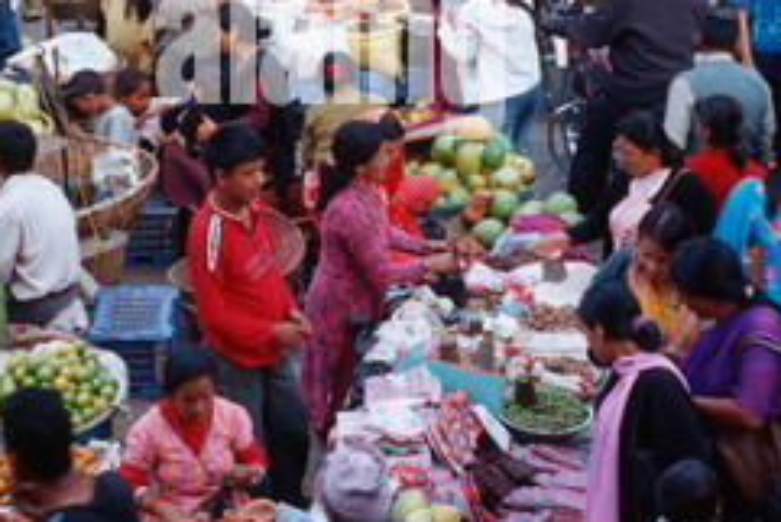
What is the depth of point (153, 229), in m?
8.055
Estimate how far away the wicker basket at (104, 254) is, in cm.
743.4
